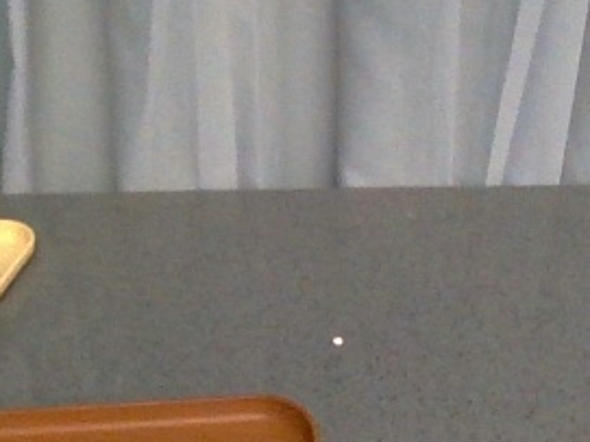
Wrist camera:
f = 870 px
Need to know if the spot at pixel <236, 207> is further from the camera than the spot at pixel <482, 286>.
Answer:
Yes
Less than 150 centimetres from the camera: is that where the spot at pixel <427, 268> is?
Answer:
Yes
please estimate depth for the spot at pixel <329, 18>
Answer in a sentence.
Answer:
The camera is 67.2 centimetres from the spot at pixel <329, 18>.
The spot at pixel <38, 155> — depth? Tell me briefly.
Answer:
Depth: 72.4 centimetres.
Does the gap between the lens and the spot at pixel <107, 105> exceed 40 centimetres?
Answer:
Yes
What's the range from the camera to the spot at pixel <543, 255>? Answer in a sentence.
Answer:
The spot at pixel <543, 255> sits about 63.4 centimetres away.
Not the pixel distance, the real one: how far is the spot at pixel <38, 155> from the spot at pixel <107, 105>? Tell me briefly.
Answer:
Around 7.7 centimetres.
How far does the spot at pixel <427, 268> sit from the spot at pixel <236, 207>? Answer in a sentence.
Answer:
I'd say 17.4 centimetres.
